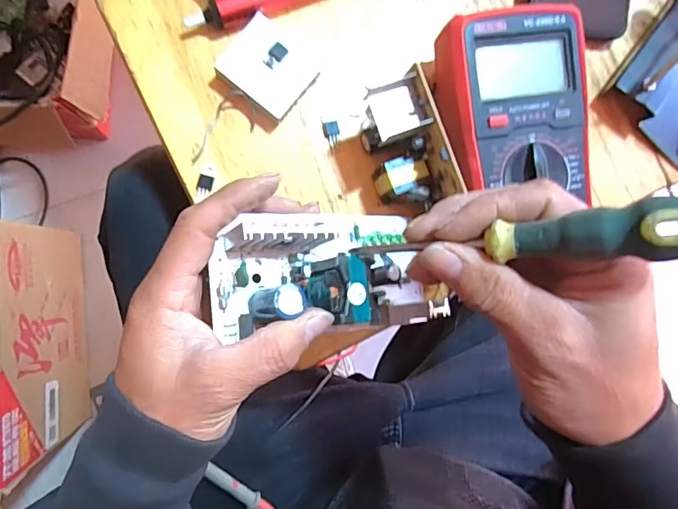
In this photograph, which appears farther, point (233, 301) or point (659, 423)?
point (233, 301)

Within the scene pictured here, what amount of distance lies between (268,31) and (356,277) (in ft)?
0.591

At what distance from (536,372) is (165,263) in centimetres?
17.8

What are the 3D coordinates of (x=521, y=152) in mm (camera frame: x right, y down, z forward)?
(116, -65, 304)

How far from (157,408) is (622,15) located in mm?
396

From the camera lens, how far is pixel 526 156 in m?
0.304

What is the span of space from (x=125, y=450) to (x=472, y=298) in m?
0.176

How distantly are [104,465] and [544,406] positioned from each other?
206 mm

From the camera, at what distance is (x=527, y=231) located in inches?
7.89

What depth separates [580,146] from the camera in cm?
30.7

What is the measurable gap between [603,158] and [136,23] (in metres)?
0.348

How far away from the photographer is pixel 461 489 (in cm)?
36.9

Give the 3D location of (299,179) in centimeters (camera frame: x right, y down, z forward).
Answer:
(-2.7, -5.2, 32.9)

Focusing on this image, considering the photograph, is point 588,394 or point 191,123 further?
point 191,123

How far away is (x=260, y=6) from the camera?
315 mm

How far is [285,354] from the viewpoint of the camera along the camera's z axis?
0.743 feet

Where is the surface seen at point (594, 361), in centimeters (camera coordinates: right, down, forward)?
(10.6, 4.4, 19.7)

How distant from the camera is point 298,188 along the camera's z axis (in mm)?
329

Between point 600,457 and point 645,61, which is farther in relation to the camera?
point 645,61

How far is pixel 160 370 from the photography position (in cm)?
22.0

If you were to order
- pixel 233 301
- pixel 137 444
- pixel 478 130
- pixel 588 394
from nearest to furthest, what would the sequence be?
1. pixel 588 394
2. pixel 137 444
3. pixel 233 301
4. pixel 478 130

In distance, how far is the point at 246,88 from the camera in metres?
0.309

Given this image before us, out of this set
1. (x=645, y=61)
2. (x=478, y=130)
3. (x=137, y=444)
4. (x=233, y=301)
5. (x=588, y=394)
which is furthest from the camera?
(x=645, y=61)
